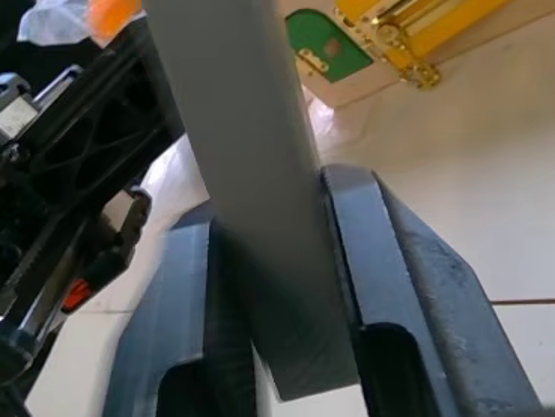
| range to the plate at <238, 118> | 81mm. |
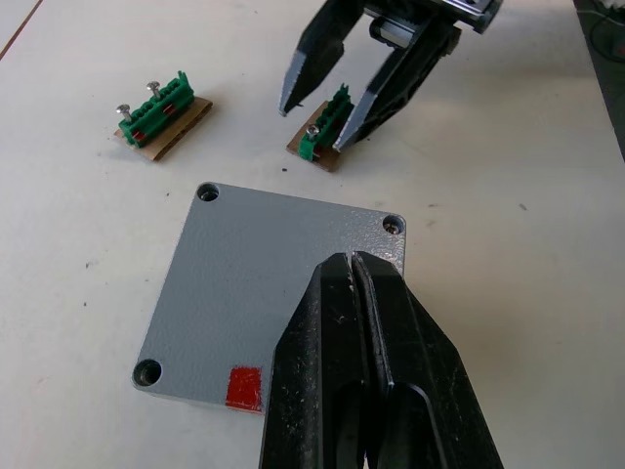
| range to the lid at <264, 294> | 114mm. |
